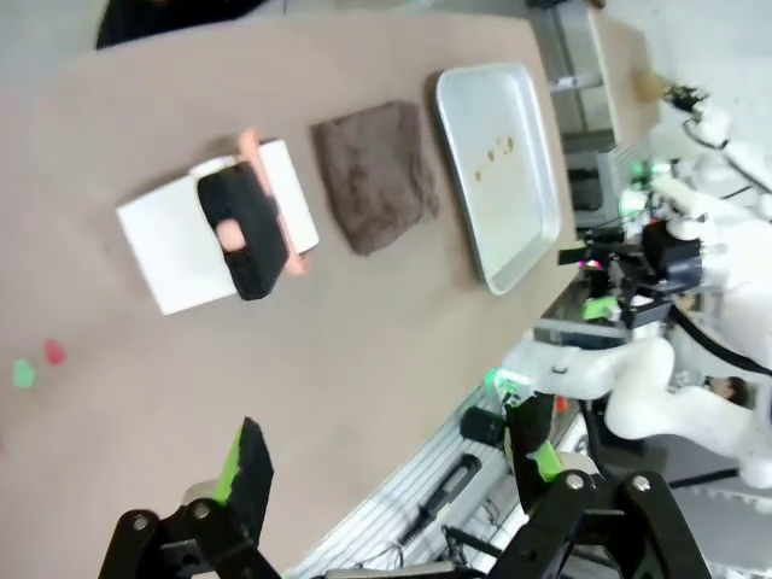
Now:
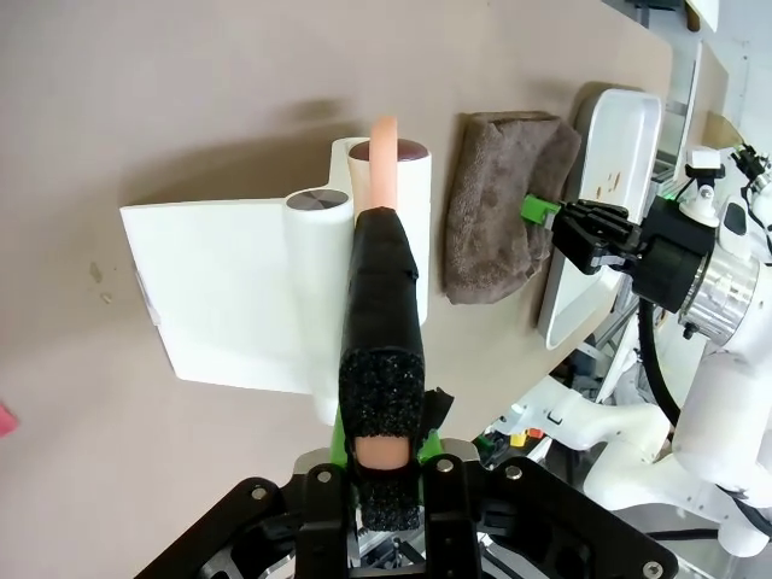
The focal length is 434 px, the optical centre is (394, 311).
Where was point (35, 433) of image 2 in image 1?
[77, 364]
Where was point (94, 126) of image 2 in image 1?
[96, 171]
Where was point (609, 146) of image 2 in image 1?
[483, 116]
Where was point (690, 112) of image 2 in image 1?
[607, 78]
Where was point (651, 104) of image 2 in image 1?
[515, 71]
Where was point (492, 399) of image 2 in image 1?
[467, 353]
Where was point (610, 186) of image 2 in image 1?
[505, 149]
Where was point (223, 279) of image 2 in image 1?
[177, 234]
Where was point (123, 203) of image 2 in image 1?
[118, 209]
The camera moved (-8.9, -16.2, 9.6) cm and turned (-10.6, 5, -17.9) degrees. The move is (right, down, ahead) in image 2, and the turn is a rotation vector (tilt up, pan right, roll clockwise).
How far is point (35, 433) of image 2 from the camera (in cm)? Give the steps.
Match in image 1: (77, 364)
Lens distortion: too large to triangulate
Estimated depth ≈ 17.2 cm
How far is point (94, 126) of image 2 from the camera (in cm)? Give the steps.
Match in image 1: (96, 171)
Lens distortion: too large to triangulate
Estimated depth ≈ 14.1 cm
